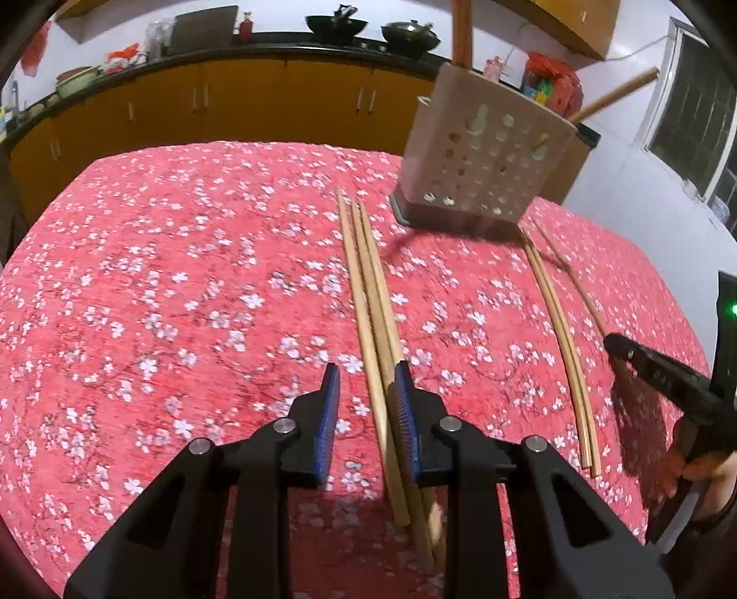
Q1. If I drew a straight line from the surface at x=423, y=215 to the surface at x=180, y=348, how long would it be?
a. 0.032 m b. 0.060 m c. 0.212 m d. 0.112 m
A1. c.

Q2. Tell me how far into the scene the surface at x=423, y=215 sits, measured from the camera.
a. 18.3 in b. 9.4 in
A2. b.

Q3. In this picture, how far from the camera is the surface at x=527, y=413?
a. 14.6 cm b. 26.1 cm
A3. a.

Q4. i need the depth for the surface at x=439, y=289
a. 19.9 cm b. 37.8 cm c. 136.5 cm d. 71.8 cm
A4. a.

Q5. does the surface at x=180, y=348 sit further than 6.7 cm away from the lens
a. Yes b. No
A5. a.

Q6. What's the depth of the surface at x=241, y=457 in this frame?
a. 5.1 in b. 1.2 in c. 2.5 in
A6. c.

